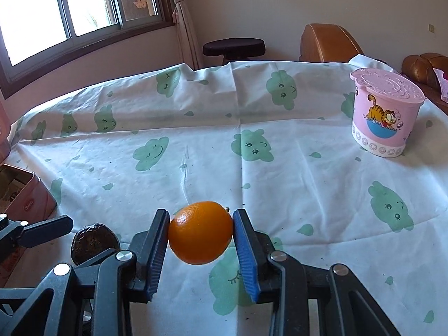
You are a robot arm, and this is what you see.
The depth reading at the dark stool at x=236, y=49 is 67 inches.
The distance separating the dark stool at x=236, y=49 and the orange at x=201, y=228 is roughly 75 inches.
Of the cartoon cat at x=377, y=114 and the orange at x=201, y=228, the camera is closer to the orange.
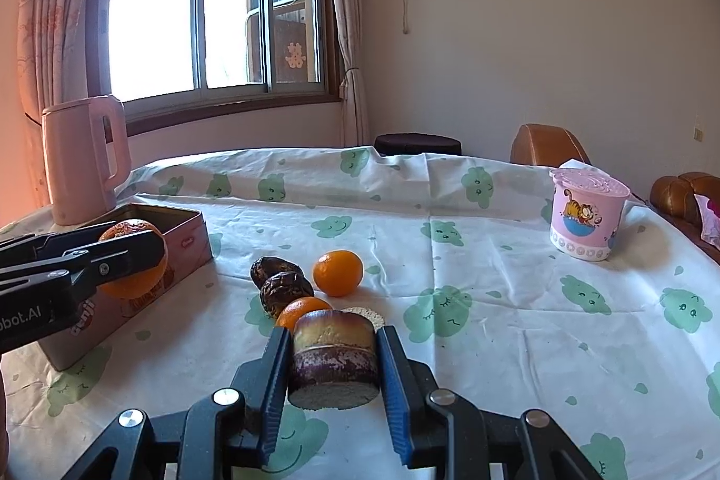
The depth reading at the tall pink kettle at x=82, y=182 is 17 inches.
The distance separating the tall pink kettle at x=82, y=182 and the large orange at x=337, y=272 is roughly 19 inches.
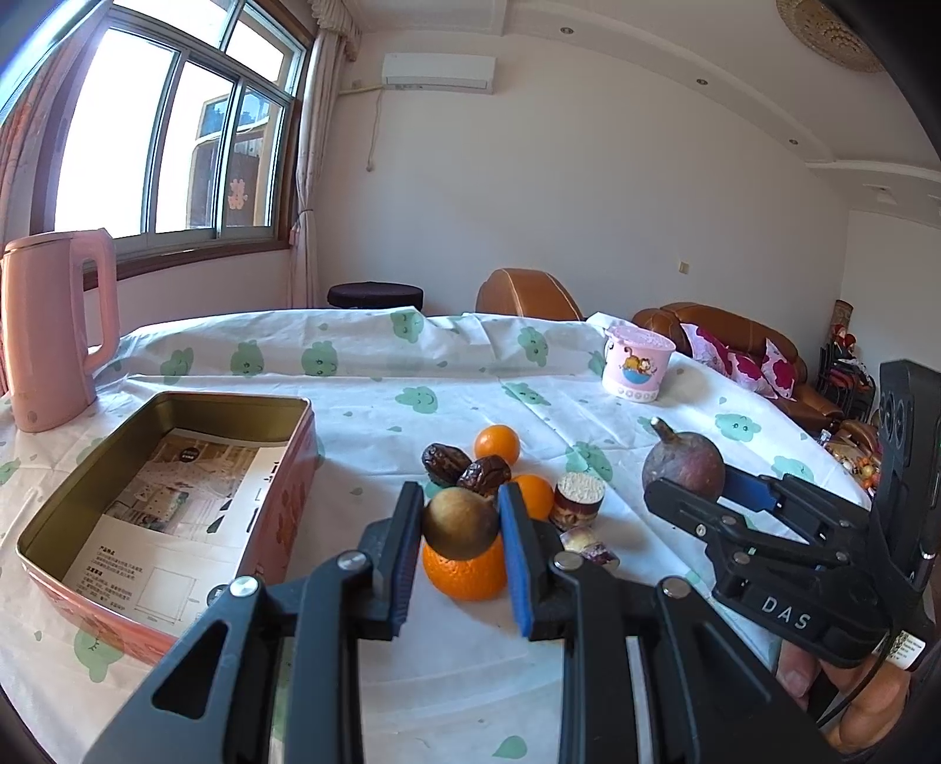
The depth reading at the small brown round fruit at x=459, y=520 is 4 inches.
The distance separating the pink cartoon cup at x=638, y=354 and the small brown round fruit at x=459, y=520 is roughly 16 inches.
